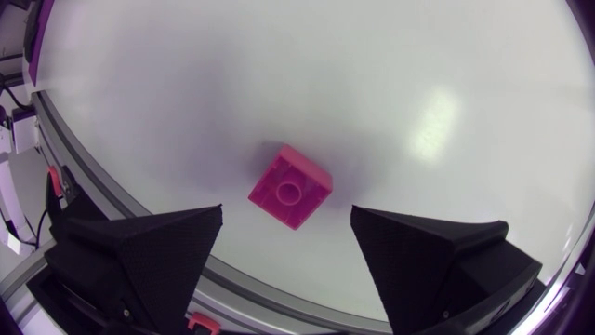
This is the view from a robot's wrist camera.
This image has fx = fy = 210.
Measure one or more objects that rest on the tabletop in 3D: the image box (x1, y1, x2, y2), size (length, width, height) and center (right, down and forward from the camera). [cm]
1. pink plastic block: [248, 145, 333, 230], [3.5, 3.3, 2.1], [-0.2, 1.0, 11.7] cm

